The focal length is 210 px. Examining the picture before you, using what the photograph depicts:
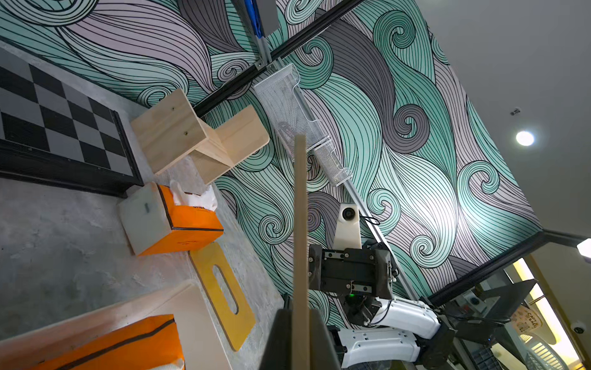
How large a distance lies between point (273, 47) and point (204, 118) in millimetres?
344

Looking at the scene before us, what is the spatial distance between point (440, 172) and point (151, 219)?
0.893 metres

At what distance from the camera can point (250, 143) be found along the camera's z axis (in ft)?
2.175

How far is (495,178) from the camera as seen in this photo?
0.794 metres

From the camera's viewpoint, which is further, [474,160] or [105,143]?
[474,160]

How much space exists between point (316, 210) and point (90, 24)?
0.718 meters

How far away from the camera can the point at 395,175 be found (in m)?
0.793

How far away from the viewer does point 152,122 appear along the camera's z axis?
17.92 inches

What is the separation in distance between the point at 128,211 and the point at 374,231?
73.3cm

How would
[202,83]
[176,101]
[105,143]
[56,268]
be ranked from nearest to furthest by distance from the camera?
[56,268] < [105,143] < [176,101] < [202,83]

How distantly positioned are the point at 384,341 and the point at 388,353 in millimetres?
26

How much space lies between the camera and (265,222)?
822 millimetres

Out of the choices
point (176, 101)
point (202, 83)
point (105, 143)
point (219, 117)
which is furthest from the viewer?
point (219, 117)

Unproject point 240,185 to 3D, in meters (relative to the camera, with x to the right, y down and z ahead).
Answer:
(-0.211, 0.002, 0.810)

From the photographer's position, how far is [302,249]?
72 millimetres

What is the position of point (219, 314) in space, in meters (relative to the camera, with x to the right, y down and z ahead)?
(-0.145, 0.231, 0.399)

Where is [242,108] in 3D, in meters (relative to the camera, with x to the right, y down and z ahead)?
(-0.197, -0.261, 0.781)

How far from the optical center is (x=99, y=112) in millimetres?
343

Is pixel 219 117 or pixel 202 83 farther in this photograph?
pixel 219 117

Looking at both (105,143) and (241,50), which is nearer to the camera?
(105,143)

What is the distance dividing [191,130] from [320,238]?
55.7 cm

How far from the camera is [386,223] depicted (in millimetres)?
801

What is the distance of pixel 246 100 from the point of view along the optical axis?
2.567ft
